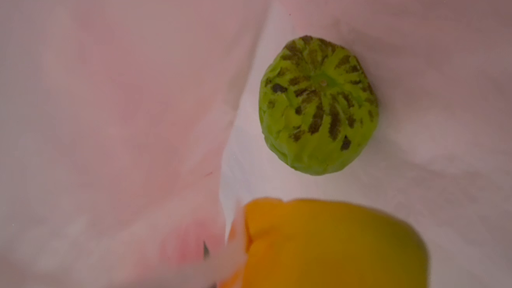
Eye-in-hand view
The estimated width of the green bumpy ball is 6 cm.
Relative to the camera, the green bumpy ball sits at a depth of 12 cm.
